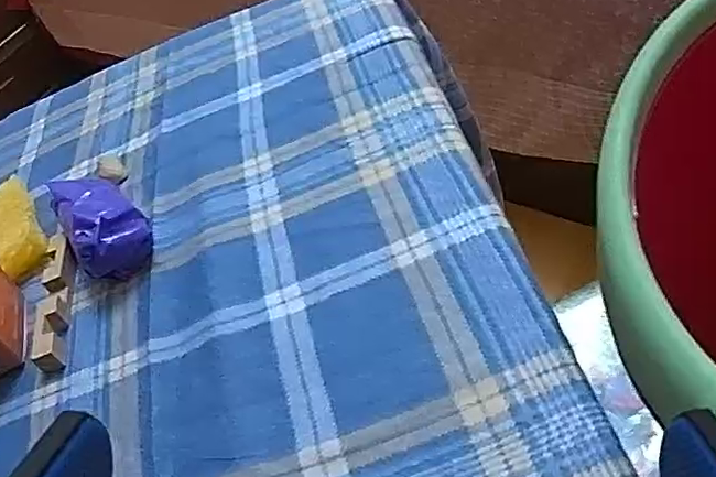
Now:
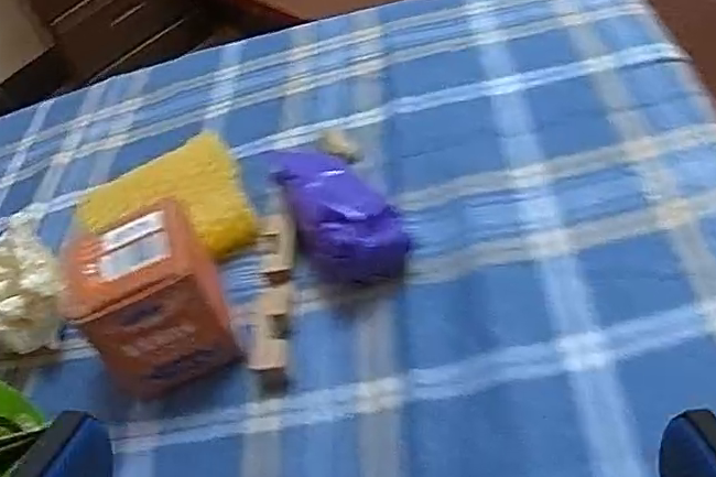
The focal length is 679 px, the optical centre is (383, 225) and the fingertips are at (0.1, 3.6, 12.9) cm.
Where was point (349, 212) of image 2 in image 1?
[96, 219]
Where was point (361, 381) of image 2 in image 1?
[113, 357]
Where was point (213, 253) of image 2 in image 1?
[10, 276]
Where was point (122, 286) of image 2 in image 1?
out of view
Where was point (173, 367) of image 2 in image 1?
out of view
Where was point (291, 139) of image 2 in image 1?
[79, 171]
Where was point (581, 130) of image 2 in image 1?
[307, 117]
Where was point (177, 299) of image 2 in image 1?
out of view
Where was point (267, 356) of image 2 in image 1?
[40, 348]
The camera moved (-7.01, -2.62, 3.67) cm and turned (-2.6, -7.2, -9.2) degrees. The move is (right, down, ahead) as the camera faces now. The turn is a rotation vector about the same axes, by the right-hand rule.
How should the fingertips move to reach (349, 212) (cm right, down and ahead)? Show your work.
In image 1: (96, 219)
Lens distortion: too large to triangulate
Estimated depth ≈ 23.5 cm
Right of the camera = (x − centre x) × depth ÷ focal length = (349 − 383) × 23.5 ÷ 679 = -1.2 cm
Down from the camera = (y − centre y) × depth ÷ focal length = (212 − 225) × 23.5 ÷ 679 = -0.4 cm
Offset = (right, down, depth) − fingertips = (-1.2, -0.4, 23.5) − (0.1, 3.6, 12.9) = (-1.3, -4.0, 10.6) cm
Would the fingertips close on that exact spot? no
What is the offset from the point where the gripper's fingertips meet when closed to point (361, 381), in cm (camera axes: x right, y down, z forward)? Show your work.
In image 1: (113, 357)
Lens distortion: too large to triangulate
Estimated depth ≈ 21.5 cm
Right of the camera ≈ -0.7 cm
Down from the camera ≈ 5.1 cm
Offset = (right, down, depth) − fingertips = (-0.7, 5.1, 21.5) − (0.1, 3.6, 12.9) = (-0.8, 1.5, 8.6) cm
Would the fingertips close on that exact spot? no
